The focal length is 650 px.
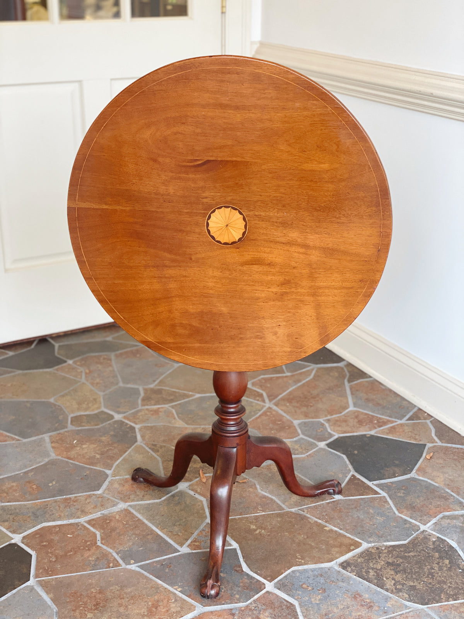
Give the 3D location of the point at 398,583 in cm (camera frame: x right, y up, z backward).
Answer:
(40, -65, -154)

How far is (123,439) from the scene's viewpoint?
6.79 feet

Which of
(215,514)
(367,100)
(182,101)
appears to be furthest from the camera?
(367,100)

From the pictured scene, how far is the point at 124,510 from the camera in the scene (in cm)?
177

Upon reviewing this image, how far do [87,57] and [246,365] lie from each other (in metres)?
1.62

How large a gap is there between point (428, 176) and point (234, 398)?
106cm

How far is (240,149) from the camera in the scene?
4.24 ft

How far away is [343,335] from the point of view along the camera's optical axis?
2.59 metres

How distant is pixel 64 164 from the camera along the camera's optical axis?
2.55m

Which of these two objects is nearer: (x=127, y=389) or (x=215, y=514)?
(x=215, y=514)

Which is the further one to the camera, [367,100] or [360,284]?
[367,100]

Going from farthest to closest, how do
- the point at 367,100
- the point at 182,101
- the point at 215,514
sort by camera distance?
the point at 367,100
the point at 215,514
the point at 182,101

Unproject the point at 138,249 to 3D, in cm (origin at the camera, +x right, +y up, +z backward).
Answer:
(-20, 13, -138)

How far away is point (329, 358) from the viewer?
2600 millimetres

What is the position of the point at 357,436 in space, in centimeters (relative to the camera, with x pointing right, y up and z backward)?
(41, -41, -211)

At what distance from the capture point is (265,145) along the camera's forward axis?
1.28 metres

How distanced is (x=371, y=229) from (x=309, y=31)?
1.48 meters

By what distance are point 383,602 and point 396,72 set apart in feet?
5.24

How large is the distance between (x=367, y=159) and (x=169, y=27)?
162 cm

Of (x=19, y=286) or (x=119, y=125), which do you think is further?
(x=19, y=286)

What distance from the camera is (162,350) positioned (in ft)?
4.68

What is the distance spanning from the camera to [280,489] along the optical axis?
1.86 meters

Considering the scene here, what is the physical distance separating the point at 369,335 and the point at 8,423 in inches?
52.9
